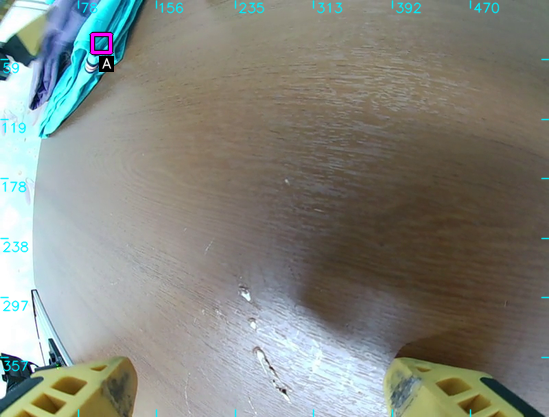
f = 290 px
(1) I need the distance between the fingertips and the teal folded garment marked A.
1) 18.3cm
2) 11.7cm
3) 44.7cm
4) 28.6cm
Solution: 4
